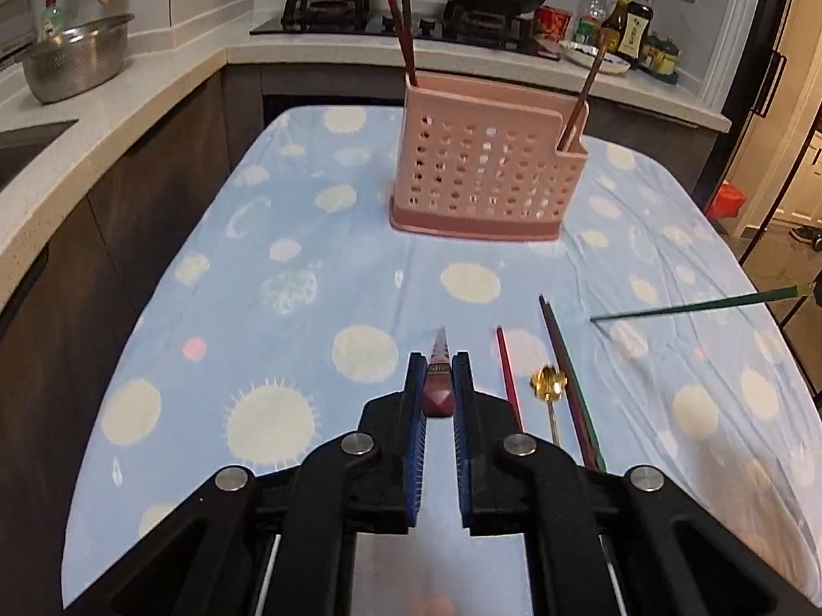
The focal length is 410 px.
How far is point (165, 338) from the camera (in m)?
0.264
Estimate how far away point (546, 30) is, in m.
1.144
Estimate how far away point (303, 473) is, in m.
0.065
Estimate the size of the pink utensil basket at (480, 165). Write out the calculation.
Real size ≈ 15.9 cm
Edges: (480, 239), (502, 83)
Size in pixels = √((502 - 480)² + (239 - 83)²) = 158 px
